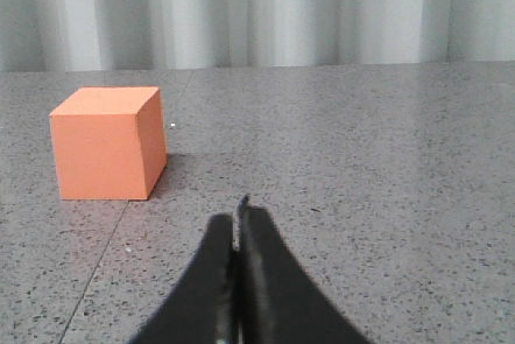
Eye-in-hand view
Operator: check: width of the orange cube at (105, 144) < 19 cm? True or false?
Robot: true
Operator: i need the depth for the orange cube at (105, 144)
Robot: Maybe 38.0 cm.
